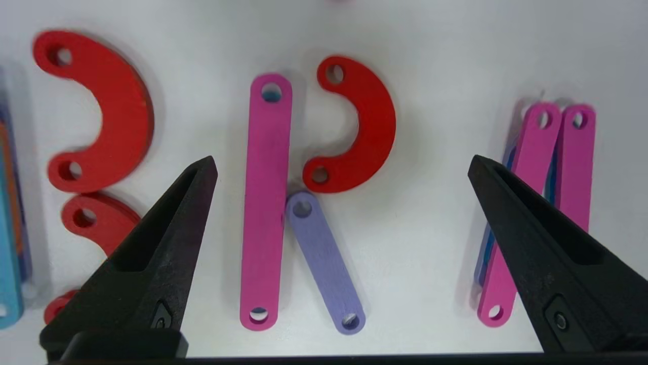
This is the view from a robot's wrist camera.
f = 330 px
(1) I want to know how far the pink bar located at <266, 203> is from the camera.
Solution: 159 mm
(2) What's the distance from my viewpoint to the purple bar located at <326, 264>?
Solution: 174 mm
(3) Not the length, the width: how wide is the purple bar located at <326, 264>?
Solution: 19 mm
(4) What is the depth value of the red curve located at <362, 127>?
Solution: 165 mm
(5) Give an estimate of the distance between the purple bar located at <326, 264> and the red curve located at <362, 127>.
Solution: 74 mm
